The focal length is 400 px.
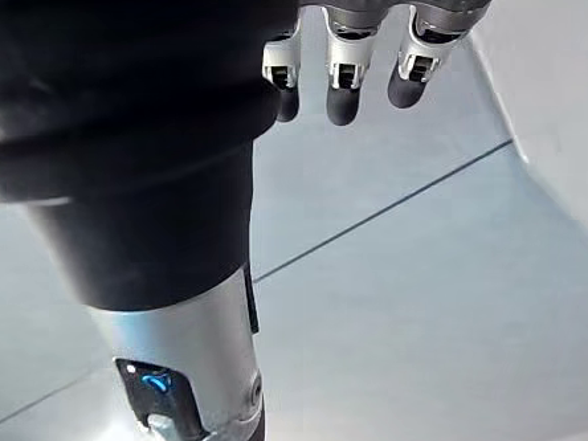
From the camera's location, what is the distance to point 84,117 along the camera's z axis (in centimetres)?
4.1

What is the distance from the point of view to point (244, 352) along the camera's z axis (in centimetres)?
6.4

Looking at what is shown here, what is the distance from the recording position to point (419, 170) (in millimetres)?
646

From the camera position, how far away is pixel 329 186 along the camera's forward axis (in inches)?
26.13

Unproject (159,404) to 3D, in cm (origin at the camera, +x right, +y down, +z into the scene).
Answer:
(-2.0, 2.8, 6.0)

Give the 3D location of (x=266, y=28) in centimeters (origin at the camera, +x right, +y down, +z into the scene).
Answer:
(-0.4, -2.9, 6.0)

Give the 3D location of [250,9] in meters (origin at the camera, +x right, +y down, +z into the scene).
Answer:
(-0.006, -0.028, 0.052)

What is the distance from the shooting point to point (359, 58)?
14.4 centimetres

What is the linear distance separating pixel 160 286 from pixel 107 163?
0.056 ft

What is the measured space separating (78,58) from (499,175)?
677mm

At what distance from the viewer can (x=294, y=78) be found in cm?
14.0

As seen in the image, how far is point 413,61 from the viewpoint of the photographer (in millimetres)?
152

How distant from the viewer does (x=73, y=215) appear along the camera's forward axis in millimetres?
49

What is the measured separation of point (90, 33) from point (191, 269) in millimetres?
28

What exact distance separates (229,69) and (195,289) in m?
0.03

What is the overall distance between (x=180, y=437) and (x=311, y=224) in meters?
0.64

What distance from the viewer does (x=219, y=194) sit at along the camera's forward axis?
0.157ft

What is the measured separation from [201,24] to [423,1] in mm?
67
